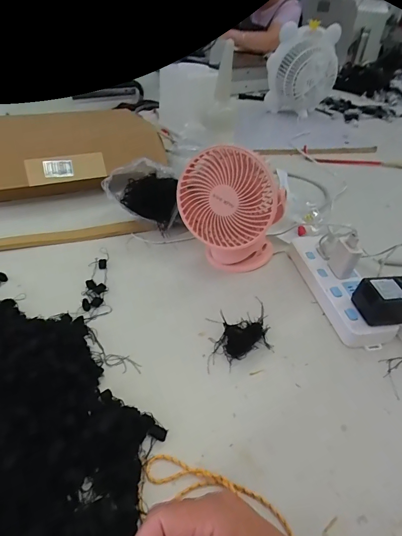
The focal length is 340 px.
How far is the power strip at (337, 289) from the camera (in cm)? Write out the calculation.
Edges: (296, 238), (380, 348)
Real span ≈ 20.8 cm
Span in the image = √((380 - 296)² + (348 - 238)²) = 138 px
Depth = focal length · real span / span in the image = 340 · 20.8 / 138 = 51.2 cm
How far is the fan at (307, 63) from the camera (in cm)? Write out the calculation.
Edges: (304, 25), (304, 118)
Real span ≈ 30.3 cm
Span in the image = 118 - 25 = 93 px
Depth = focal length · real span / span in the image = 340 · 30.3 / 93 = 110.8 cm
